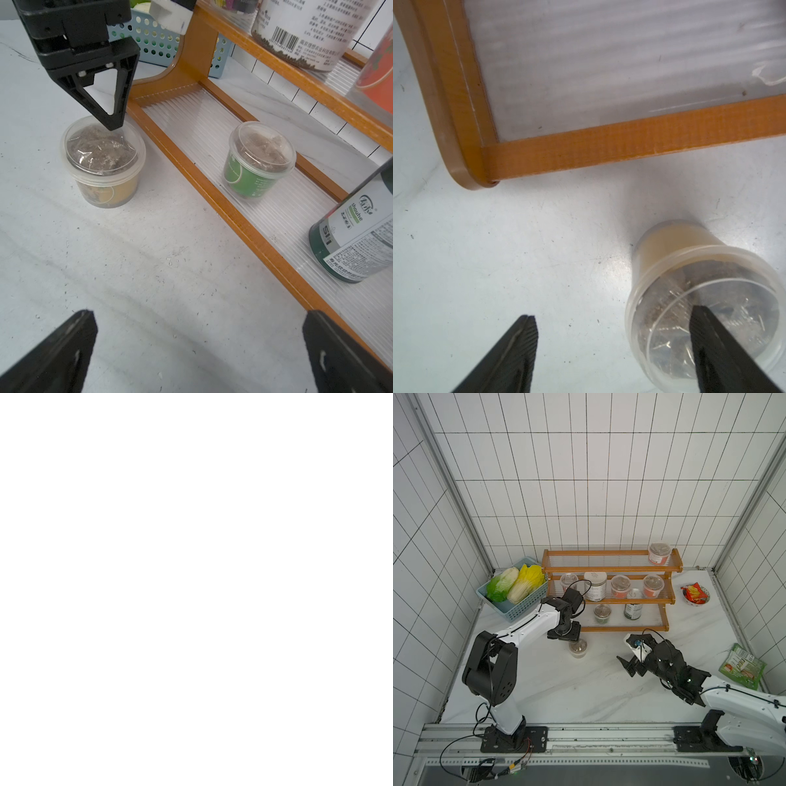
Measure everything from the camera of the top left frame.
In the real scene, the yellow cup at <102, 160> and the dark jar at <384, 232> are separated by 26.2 centimetres, point to point.
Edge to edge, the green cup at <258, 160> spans 8.6 centimetres.
